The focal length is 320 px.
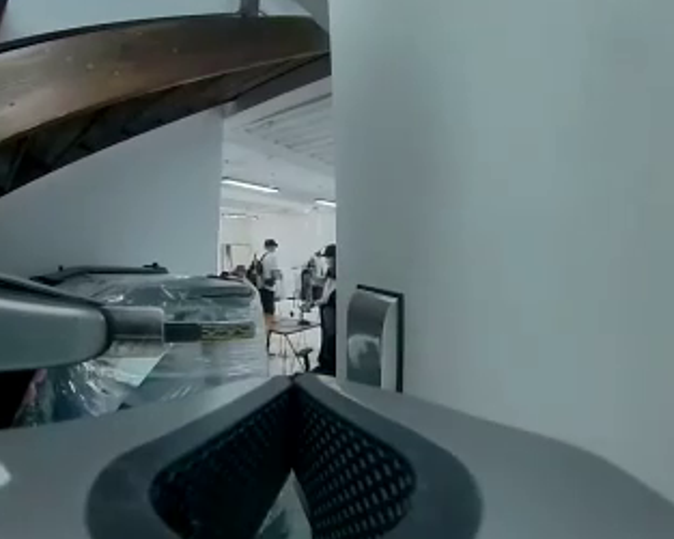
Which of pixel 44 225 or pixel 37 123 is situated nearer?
pixel 37 123

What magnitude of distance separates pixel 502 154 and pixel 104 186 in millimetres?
2163

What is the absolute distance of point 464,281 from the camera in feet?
0.659

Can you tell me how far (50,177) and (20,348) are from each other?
6.598 feet

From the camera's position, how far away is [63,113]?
1.772ft

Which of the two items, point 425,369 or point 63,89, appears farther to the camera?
point 63,89

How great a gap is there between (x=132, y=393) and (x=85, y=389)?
0.385ft

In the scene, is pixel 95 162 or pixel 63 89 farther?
pixel 95 162

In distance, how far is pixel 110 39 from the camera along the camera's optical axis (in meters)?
0.591

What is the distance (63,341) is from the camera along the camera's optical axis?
0.338 ft

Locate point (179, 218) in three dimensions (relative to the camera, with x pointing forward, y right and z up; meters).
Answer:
(2.176, -1.145, 0.352)

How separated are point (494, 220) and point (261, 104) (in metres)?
2.502

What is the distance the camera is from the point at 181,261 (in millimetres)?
2201

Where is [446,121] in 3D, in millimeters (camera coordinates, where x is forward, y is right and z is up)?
(204, 77, 98)

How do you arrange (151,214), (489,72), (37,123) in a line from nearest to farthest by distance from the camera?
(489,72), (37,123), (151,214)

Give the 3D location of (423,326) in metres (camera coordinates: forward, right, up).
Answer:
(0.237, 0.063, -0.042)

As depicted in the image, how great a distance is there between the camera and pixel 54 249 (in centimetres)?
141.8

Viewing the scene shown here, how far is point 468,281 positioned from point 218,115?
2824 millimetres

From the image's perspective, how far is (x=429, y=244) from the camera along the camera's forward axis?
229 millimetres

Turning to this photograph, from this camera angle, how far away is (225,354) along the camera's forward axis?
927 millimetres

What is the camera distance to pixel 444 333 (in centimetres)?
21.8

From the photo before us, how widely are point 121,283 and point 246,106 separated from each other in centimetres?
203.1

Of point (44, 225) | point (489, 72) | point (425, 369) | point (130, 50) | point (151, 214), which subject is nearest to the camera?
point (489, 72)
